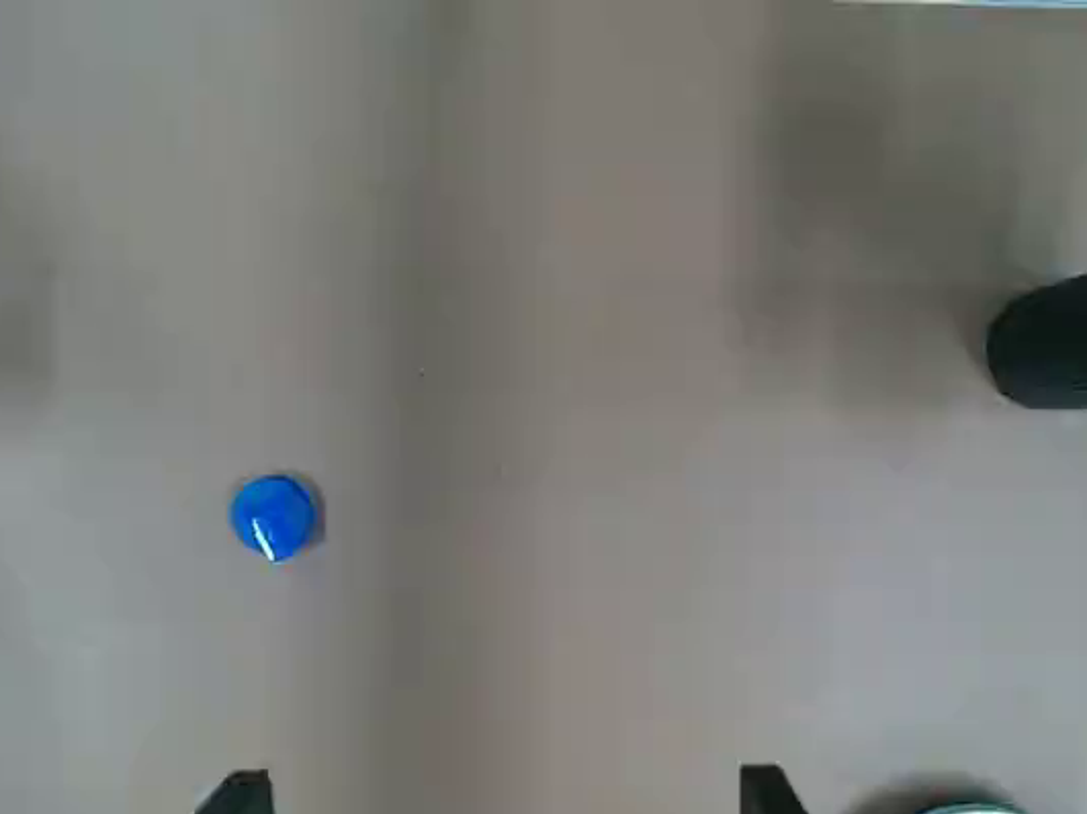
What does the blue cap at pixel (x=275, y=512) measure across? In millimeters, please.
About 65 mm.
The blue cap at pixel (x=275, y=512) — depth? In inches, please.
About 23.7 in.
